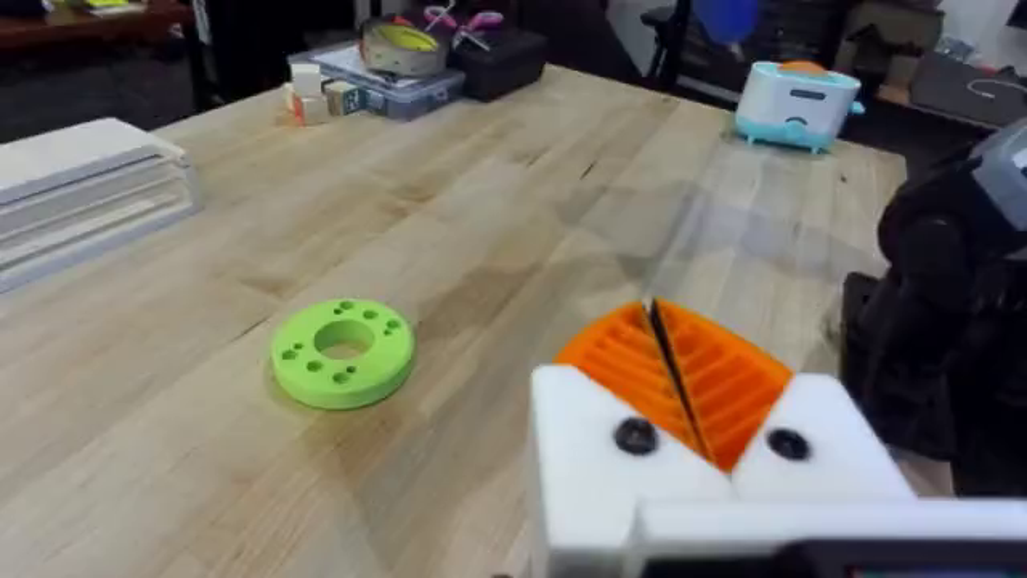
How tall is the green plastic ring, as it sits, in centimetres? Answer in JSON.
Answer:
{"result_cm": 2.0}
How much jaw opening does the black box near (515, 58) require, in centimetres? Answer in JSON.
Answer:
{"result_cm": 8.7}
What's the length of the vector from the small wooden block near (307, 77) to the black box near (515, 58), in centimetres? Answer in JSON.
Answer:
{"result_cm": 29.3}
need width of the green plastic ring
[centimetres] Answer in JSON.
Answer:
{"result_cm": 8.4}
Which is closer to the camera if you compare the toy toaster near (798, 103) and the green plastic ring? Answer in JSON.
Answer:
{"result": "green plastic ring"}
